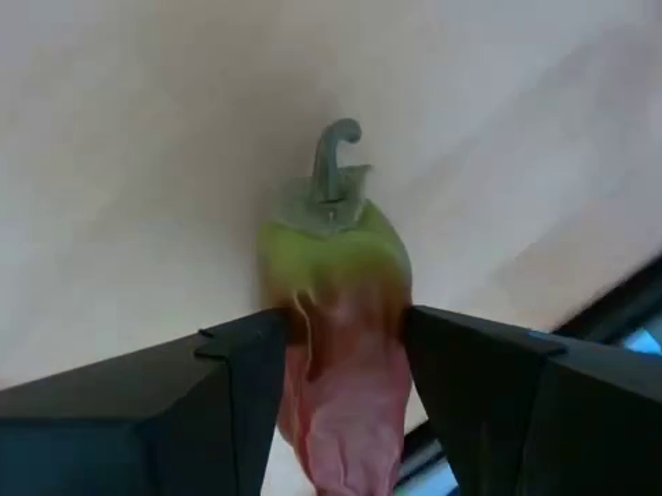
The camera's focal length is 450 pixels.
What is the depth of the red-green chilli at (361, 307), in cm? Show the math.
Actual span ~ 3.1 cm
Edge pixels: (289, 315), (410, 302)
Apparent span = sqrt((410 - 289)**2 + (315 - 302)**2) = 122 px
Depth = focal length * actual span / apparent span = 450 * 3.1 / 122 = 11.4 cm
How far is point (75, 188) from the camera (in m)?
0.100
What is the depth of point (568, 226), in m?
0.142
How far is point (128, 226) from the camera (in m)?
0.107
